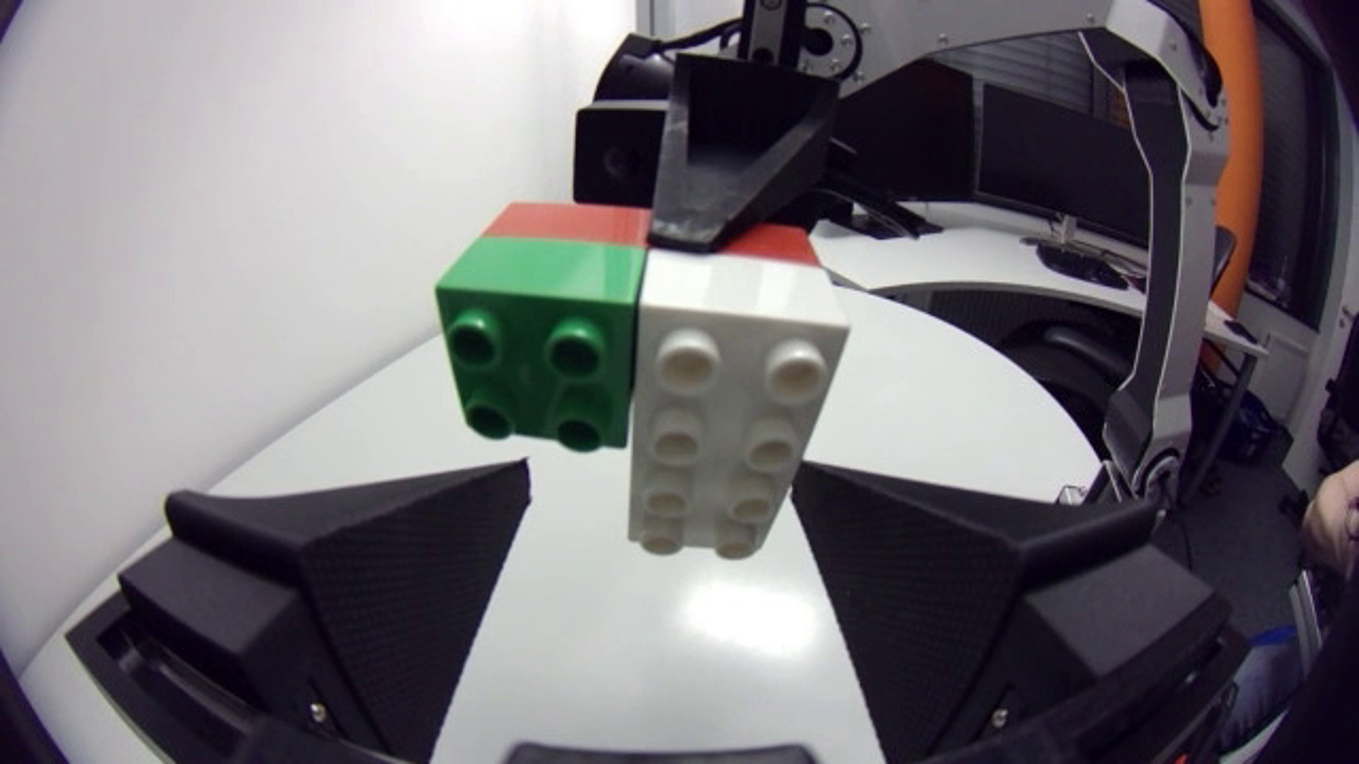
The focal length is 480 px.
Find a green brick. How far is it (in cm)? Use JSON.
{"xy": [540, 349], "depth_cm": 7.1}
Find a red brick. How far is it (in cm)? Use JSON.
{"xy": [568, 223], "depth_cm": 8.7}
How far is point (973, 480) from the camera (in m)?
0.40
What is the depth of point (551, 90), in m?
0.88
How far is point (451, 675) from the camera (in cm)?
7.2
